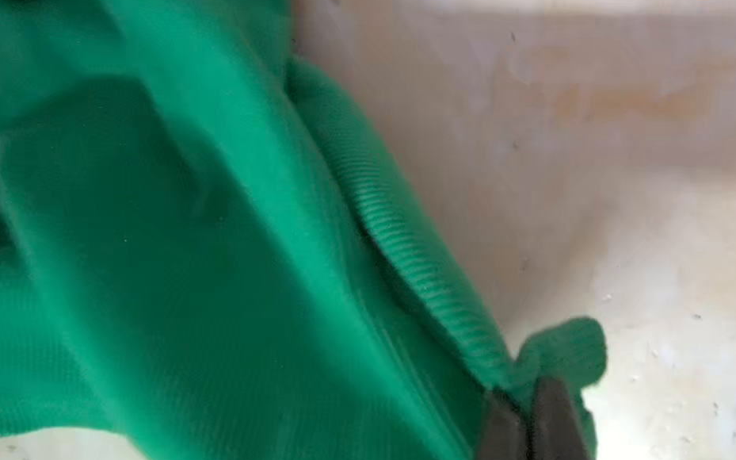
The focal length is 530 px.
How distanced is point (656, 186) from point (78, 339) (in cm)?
16.4

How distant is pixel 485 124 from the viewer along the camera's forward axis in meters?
0.18

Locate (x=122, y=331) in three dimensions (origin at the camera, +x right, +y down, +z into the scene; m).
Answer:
(-0.057, 0.021, 0.165)

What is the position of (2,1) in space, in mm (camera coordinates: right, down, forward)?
(-134, -85, 241)

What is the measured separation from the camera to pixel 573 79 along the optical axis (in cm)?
16.3

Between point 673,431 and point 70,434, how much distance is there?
0.26 meters

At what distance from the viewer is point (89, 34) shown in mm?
225

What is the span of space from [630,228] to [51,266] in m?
0.17

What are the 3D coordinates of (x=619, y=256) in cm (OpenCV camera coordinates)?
(8.2, 0.9, 16.5)

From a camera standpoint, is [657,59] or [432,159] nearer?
[657,59]

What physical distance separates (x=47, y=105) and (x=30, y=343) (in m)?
0.08

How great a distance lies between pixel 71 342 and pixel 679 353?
6.70 inches

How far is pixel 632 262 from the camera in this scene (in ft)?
0.54

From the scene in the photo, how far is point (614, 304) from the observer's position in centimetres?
16.8

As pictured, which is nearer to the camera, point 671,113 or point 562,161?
point 671,113

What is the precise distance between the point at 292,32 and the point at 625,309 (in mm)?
156

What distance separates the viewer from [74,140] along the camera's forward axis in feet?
0.67

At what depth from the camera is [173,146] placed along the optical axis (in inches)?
7.87

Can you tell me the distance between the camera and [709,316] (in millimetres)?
153

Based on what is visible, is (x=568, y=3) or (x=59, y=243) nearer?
(x=568, y=3)

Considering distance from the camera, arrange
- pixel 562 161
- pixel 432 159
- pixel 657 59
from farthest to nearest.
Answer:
pixel 432 159, pixel 562 161, pixel 657 59

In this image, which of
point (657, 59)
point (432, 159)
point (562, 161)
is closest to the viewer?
point (657, 59)

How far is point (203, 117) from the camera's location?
0.597 feet
